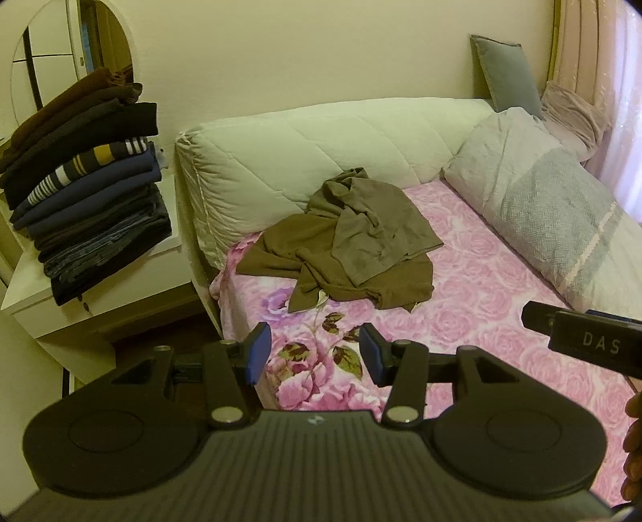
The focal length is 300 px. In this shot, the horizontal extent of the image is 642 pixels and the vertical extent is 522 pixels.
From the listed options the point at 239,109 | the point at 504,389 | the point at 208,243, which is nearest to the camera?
the point at 504,389

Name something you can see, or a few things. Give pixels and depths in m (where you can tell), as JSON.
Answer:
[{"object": "cream padded headboard", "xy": [321, 149], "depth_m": 0.787}, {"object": "pink rose-patterned bed", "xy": [502, 289], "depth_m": 0.656}, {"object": "oval mirror", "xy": [76, 44]}, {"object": "grey cushion", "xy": [510, 76], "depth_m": 0.956}]

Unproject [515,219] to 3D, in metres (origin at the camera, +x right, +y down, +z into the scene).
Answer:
(0.584, -0.109, 0.728)

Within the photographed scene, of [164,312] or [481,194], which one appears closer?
[481,194]

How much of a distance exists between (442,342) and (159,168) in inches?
26.59

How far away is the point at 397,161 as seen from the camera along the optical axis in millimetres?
891

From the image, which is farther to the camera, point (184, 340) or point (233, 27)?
point (184, 340)

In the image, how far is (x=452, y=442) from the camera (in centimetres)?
4.8

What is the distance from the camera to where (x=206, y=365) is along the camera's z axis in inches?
3.28

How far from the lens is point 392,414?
6.0 cm

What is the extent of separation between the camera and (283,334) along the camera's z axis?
0.59 meters

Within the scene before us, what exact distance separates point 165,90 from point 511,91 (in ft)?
4.50

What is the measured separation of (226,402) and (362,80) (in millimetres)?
1052

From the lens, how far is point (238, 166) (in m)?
0.73

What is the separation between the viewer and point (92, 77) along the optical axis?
1.175 feet

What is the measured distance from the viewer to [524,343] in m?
0.54

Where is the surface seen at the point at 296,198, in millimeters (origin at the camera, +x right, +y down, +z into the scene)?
(-51, -159, 816)

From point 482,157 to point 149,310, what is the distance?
138.9 centimetres
